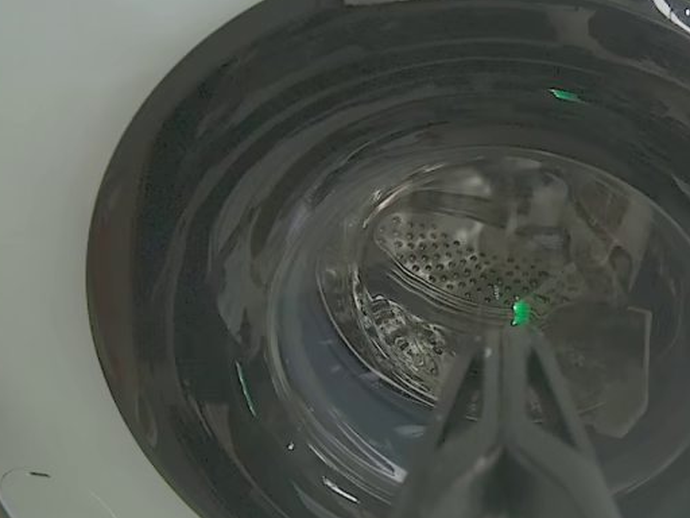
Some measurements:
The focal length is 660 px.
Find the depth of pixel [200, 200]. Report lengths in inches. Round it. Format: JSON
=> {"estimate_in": 16}
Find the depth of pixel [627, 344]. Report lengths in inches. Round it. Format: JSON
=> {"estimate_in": 17}
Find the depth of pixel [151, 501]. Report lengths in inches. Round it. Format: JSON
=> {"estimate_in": 24}
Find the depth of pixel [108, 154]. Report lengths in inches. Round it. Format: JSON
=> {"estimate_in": 18}
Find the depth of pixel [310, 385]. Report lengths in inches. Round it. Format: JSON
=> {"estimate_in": 20}
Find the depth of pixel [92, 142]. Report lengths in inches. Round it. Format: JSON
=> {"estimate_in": 18}
